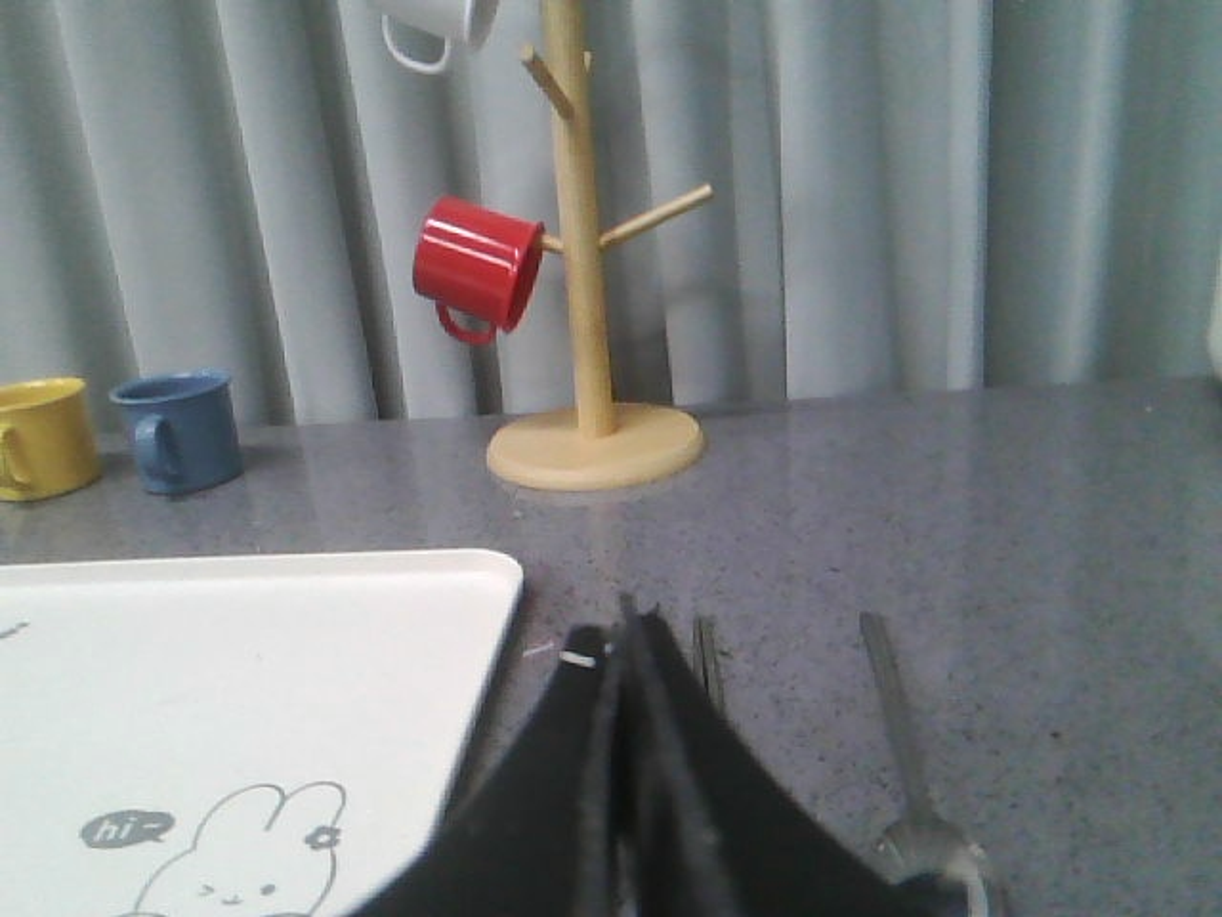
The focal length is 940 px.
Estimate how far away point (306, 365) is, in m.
0.75
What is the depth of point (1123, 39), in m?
0.63
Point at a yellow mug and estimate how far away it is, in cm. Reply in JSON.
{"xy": [48, 457], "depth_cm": 64.2}
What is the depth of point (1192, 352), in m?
0.70
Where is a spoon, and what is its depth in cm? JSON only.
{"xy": [936, 860], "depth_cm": 28.0}
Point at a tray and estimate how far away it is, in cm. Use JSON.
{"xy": [235, 730], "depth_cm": 37.1}
